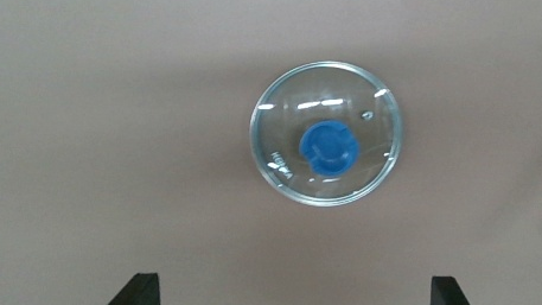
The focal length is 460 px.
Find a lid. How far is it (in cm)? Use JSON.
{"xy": [325, 133], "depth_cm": 47.9}
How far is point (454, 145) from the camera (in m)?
0.544
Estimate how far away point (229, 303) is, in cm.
58.0
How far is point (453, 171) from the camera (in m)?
0.553
